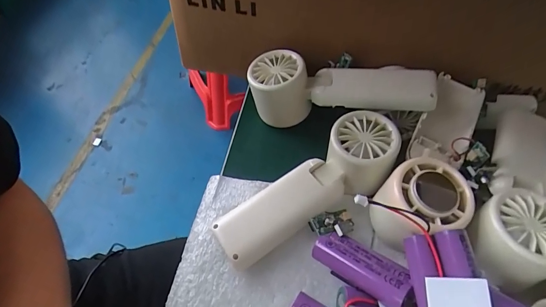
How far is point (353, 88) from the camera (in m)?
0.296
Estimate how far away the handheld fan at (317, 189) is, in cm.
27.5
